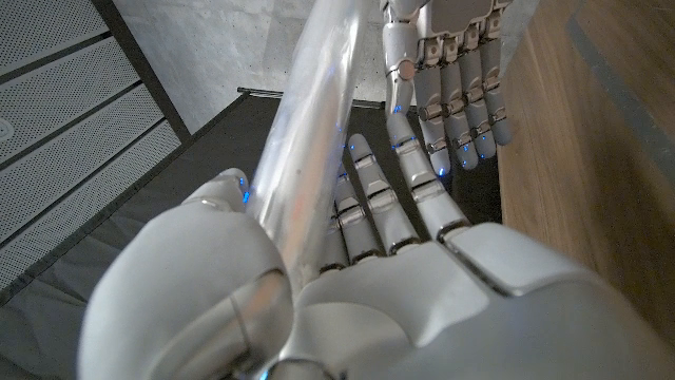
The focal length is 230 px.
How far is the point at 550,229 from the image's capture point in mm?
334

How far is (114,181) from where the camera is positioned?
1118 millimetres

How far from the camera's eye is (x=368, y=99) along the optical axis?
0.879 metres

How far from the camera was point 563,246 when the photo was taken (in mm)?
300

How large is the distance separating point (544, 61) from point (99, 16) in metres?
1.529

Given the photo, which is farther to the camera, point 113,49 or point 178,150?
point 113,49

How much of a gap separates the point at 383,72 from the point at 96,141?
1249 mm

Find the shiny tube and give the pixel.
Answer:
(307, 149)

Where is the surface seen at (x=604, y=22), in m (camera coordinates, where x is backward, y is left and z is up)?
(-0.329, -0.381, 0.222)

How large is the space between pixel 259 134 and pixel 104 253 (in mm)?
459

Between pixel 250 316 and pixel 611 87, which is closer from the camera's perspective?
pixel 250 316

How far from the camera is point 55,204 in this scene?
3.091ft

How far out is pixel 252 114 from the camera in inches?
32.78

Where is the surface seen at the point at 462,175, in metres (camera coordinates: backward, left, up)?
(-0.592, -0.328, 0.047)

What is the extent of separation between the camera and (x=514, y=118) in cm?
54.7

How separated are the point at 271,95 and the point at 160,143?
0.809 meters

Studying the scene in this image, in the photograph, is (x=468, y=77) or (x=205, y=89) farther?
(x=205, y=89)

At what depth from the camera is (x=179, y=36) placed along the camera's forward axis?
38.71 inches
